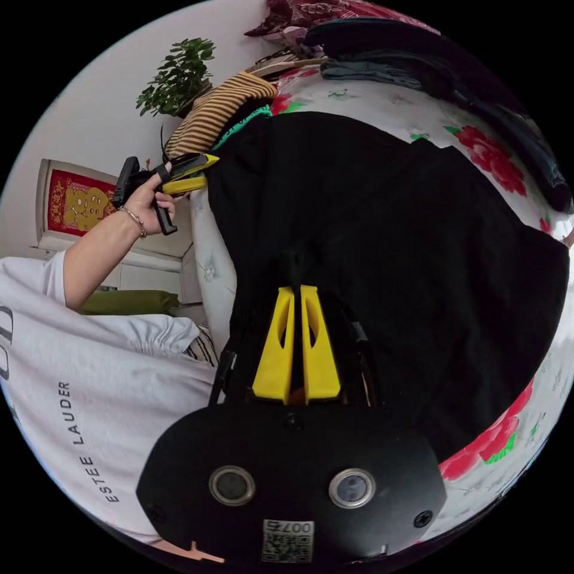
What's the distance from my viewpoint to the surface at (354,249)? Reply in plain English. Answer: Seen from the camera, the surface at (354,249) lies at a depth of 6.6 inches.
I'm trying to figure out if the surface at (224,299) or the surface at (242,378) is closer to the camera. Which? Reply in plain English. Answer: For the surface at (224,299) versus the surface at (242,378), closer to the camera is the surface at (242,378).
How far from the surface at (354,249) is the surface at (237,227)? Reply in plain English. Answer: The direct distance between the surface at (237,227) and the surface at (354,249) works out to 6.9 inches.
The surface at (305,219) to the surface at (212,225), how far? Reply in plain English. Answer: distance from the surface at (305,219) to the surface at (212,225) is roughly 8.4 inches
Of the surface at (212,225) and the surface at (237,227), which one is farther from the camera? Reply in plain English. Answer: Of the pair the surface at (237,227) and the surface at (212,225), the one farther out is the surface at (212,225).
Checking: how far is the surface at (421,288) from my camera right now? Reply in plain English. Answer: The surface at (421,288) lies at roughly 5.2 inches from the camera.
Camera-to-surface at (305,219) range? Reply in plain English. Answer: From the viewpoint of this photo, the surface at (305,219) is 7.7 inches away.
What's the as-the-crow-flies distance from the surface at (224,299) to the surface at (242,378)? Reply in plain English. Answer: The segment joining the surface at (224,299) and the surface at (242,378) has a length of 8.6 inches.
